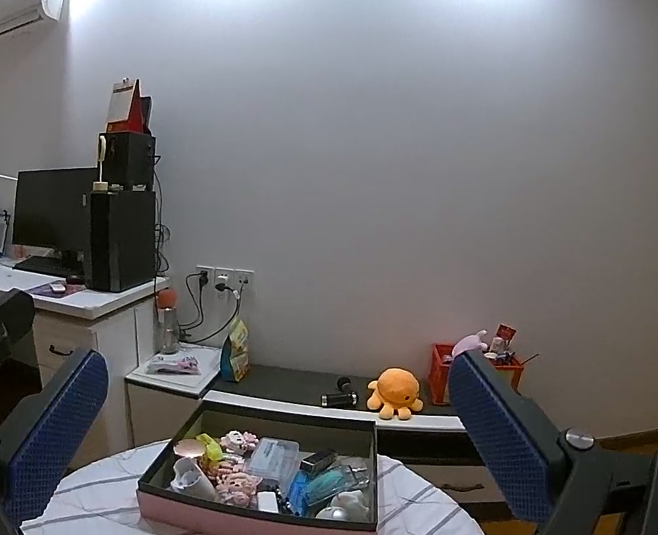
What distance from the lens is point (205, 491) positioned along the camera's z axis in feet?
1.398

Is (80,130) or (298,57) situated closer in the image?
(298,57)

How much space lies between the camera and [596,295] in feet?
4.873

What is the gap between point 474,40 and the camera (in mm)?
1381

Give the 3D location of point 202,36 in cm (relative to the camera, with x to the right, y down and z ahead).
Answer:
(-51.3, -97.7, 147.2)

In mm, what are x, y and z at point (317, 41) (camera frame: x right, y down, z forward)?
(-25, -887, 1438)

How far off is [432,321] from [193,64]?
4.707 feet

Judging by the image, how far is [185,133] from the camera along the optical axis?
60.61 inches

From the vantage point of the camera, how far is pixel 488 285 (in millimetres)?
1523

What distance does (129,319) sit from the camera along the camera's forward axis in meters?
1.339

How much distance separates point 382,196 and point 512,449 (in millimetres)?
1464

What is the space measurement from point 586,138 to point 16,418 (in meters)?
1.846

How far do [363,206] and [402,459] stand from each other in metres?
0.913

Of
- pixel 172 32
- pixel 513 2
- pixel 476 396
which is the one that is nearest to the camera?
pixel 476 396

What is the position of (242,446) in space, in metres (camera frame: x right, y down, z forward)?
(-0.120, 0.267, 0.555)

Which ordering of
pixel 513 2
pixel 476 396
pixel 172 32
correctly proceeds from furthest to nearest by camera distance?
pixel 172 32, pixel 513 2, pixel 476 396

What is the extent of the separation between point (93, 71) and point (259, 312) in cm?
138.9

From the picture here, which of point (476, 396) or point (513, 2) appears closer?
point (476, 396)

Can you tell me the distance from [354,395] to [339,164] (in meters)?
0.841

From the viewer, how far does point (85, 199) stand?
127.5 cm

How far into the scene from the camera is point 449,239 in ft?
4.958

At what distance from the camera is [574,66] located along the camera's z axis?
135.2 cm

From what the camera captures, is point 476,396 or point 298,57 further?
point 298,57
